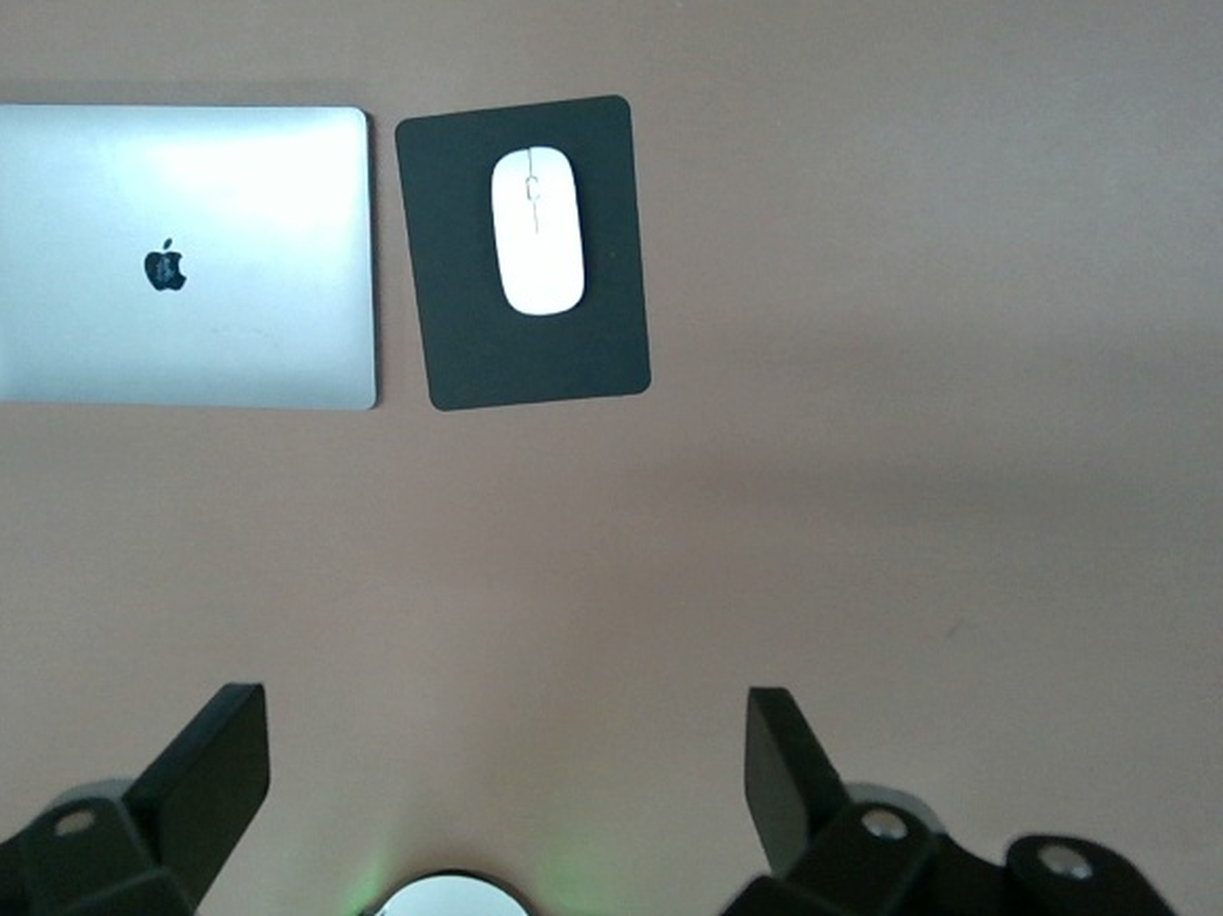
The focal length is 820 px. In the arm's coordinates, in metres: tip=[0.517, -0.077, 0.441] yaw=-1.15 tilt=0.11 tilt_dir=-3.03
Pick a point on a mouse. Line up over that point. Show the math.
Mouse: at (539, 230)
Going straight down, the gripper lands at: (564, 387)
Gap right in the image ≈ -0.016 m
Gap up in the image ≈ 0.112 m
Image right, in the arm's axes = (cos(yaw), sin(yaw)) = (cos(-1.15), sin(-1.15)) = (0.408, -0.913)
Image up, in the arm's axes = (-sin(yaw), cos(yaw)) = (0.913, 0.408)
Move = gap right · image right + gap up · image up = -0.016 · (0.408, -0.913) + 0.112 · (0.913, 0.408) = (0.096, 0.060) m
New position = tip + move = (0.517, -0.077) + (0.096, 0.060) = (0.613, -0.017) m
Length of the move = √(0.096² + 0.060²) = 0.113 m
Already lined up (within 0.02 m)? 0.113 ≥ 0.02, so no
